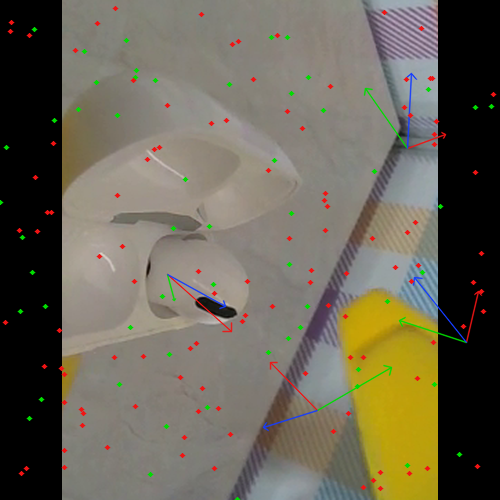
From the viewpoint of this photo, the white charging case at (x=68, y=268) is 2.8 inches away.
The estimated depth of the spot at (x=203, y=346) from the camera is 22.7 inches.
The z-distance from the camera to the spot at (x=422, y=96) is 33.6 inches.
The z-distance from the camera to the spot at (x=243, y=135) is 3.0 inches.
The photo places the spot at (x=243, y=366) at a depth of 25.6 inches.
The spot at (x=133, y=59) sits 16.9 inches from the camera.
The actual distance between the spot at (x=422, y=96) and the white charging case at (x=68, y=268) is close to 34.2 inches.
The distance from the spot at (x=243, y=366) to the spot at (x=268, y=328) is 2.3 inches.
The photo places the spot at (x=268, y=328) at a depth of 26.7 inches.
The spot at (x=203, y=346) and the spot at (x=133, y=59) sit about 11.7 inches from each other.
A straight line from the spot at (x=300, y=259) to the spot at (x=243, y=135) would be 25.0 inches long.
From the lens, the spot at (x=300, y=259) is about 27.8 inches away.
